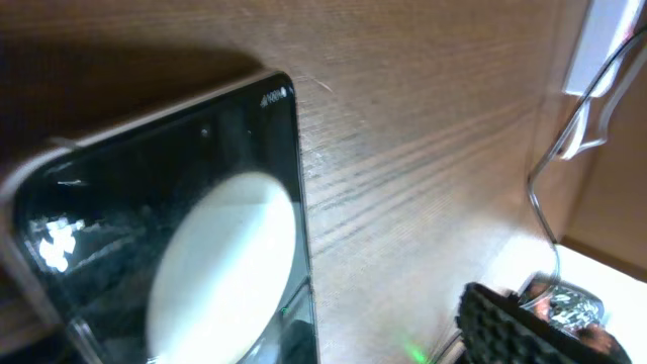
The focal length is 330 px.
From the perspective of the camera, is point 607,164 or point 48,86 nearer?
point 48,86

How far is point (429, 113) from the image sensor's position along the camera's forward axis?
0.537 feet

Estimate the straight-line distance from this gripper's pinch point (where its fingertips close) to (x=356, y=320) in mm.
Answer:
103

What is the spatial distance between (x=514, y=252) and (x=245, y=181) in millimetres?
420

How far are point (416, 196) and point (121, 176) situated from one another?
15.1 centimetres

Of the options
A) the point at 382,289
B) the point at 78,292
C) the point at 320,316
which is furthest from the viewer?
the point at 382,289

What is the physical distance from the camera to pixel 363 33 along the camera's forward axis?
4.64 inches

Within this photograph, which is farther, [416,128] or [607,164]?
[607,164]

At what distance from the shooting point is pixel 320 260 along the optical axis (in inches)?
5.71

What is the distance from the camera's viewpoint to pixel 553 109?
1.014ft

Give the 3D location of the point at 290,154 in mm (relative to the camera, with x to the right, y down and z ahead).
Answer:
(-10, -8, 99)

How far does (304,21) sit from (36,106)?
0.072m

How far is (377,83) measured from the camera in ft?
0.431

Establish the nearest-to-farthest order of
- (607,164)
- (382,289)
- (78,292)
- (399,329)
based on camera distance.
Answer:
(78,292)
(382,289)
(399,329)
(607,164)

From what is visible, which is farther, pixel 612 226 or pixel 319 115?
pixel 612 226

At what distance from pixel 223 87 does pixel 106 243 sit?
4.2 cm

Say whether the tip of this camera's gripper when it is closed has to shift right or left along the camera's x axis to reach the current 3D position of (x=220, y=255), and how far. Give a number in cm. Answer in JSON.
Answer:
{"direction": "left", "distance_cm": 2.5}

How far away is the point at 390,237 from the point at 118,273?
0.454ft

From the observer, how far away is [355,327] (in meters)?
0.188

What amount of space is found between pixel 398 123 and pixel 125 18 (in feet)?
0.363

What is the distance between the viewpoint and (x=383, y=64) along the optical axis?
130 mm

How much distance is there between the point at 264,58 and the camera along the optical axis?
0.314 ft

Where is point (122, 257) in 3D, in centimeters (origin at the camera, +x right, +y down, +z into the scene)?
(-4.1, 1.5, 6.6)

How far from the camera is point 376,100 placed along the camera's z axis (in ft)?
0.441

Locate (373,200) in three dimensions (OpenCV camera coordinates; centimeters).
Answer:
(2.3, 0.9, 15.6)

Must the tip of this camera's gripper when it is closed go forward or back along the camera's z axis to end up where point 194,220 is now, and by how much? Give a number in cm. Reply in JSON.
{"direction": "back", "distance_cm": 2.0}

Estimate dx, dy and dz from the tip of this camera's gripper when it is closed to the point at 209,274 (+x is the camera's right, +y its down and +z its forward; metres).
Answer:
(-0.028, -0.011, -0.013)
